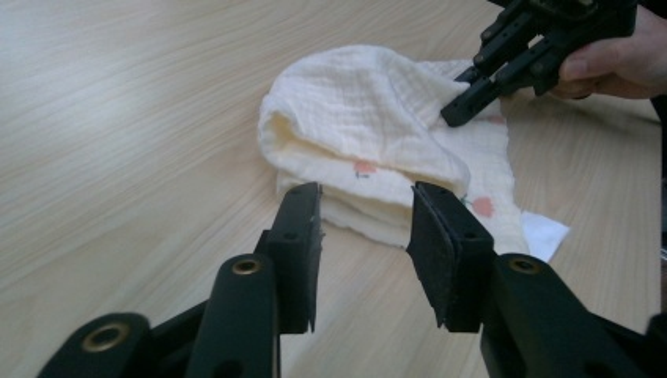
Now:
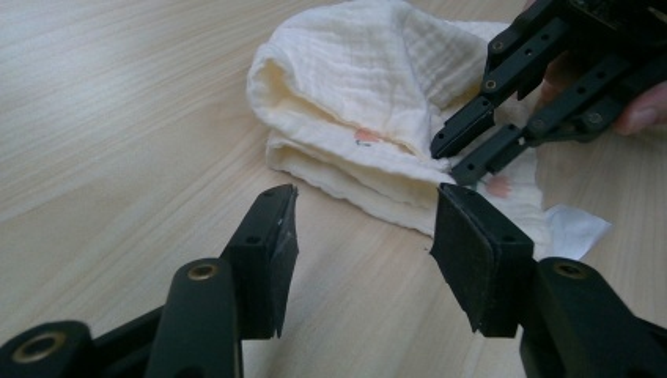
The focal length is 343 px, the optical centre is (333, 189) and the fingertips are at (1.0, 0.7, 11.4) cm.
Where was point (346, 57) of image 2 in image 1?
[340, 98]
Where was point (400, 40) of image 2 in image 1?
[385, 79]
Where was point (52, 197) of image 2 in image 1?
[96, 236]
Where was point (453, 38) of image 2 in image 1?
[430, 79]
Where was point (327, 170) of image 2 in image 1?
[332, 203]
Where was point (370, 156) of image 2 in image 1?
[369, 187]
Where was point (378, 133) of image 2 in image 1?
[375, 161]
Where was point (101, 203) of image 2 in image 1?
[137, 241]
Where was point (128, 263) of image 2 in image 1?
[161, 294]
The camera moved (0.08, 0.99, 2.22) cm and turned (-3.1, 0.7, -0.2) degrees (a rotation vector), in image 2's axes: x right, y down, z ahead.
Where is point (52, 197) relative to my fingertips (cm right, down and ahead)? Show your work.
Match in image 1: (96, 236)
Lens distortion: small
Without the rotation = (96, 236) rotated by (3.1, -0.7, 0.2) degrees = (91, 217)
Shift in x = 91 - 52 = 39 px
Pixels from centre = 91 - 333 = -242 px
Depth = (focal length * move right - pixels from centre * move ahead) / shift = (343 * 0.08 - (-242) * 2.22) / 39 = (27.44 - (-537.24)) / 39 = 564.68 / 39 = 14.5 cm
Right of the camera = (x - centre x) * depth / focal length = (52 - 333) * 14.5 / 343 = -11.9 cm
Down from the camera = (y - centre y) * depth / focal length = (197 - 189) * 14.5 / 343 = 0.3 cm
Offset = (right, down, depth) - fingertips = (-11.9, 0.3, 14.5) - (1.0, 0.7, 11.4) = (-12.9, -0.4, 3.1) cm
Between the fingers? no
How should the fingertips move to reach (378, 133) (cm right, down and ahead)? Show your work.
Match in image 1: (375, 161)
Lens distortion: small
Without the rotation = (375, 161) rotated by (3.1, -0.7, 0.2) degrees = (371, 142)
Shift in y = 142 - 133 = 9 px, too small to triangulate
Depth: about 18.0 cm
Right of the camera = (x - centre x) * depth / focal length = (378 - 333) * 18.0 / 343 = 2.4 cm
Down from the camera = (y - centre y) * depth / focal length = (133 - 189) * 18.0 / 343 = -2.9 cm
Offset = (right, down, depth) - fingertips = (2.4, -2.9, 18.0) - (1.0, 0.7, 11.4) = (1.4, -3.6, 6.6) cm
Between the fingers? no
